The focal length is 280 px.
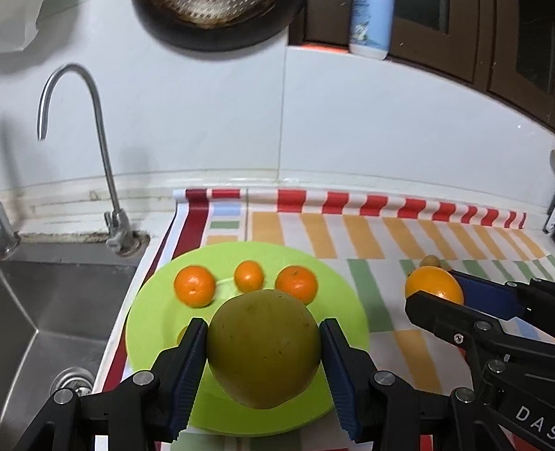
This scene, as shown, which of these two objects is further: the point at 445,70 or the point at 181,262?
the point at 445,70

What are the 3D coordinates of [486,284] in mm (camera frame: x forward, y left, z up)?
(126, -120, -30)

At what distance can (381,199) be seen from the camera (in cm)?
42.5

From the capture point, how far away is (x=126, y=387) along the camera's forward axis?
62 millimetres

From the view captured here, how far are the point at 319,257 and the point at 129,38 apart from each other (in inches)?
15.63

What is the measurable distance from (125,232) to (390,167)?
408 millimetres

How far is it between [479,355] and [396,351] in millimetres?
173

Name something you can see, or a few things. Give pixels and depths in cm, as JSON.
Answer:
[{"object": "crowded plate", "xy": [340, 303], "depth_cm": 26.5}, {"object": "green pomelo", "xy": [264, 349], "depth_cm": 9.2}]

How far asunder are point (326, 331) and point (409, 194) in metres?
0.410

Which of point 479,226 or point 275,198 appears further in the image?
point 479,226

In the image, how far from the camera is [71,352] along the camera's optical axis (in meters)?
0.217

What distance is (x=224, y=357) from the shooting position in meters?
0.095

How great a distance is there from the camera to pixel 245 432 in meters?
0.149

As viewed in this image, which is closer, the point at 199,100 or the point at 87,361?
the point at 87,361

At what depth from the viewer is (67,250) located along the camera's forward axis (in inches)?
13.70

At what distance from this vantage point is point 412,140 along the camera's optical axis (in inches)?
15.84

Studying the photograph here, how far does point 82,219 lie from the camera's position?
0.395m

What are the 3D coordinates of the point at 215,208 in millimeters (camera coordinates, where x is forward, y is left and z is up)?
(425, 95, 26)
